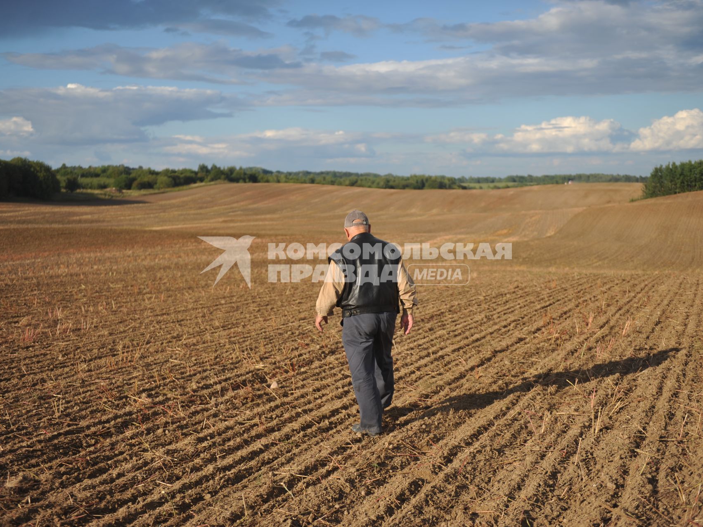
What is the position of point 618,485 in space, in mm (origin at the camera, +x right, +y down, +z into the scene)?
(2171, 1802, 4508)

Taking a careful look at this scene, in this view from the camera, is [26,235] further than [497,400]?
Yes

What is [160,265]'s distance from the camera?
20.1 meters

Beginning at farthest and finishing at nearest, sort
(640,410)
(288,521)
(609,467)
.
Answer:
(640,410) > (609,467) > (288,521)

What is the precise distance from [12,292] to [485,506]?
44.6 ft

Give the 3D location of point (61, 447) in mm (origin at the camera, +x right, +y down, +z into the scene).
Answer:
(-2730, 1736, 5244)

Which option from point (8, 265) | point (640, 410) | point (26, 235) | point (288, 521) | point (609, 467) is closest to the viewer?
point (288, 521)

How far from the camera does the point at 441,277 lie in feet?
60.6

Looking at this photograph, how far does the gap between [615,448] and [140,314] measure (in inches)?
367

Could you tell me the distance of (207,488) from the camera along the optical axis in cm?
450

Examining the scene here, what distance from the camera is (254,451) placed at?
515 centimetres

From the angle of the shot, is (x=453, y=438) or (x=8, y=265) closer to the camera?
(x=453, y=438)

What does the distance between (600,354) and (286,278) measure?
10972mm

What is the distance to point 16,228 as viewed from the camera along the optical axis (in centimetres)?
3034

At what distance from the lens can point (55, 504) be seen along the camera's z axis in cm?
426

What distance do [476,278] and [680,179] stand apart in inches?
2254

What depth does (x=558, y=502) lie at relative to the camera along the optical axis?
429 cm

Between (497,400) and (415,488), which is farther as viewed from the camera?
(497,400)

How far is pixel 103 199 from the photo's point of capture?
73549mm

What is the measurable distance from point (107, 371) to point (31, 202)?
221 feet

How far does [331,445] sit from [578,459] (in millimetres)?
2236

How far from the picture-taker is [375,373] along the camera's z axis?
5.49 metres

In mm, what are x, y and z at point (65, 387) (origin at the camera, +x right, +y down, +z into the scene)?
(-3523, 1528, 6856)
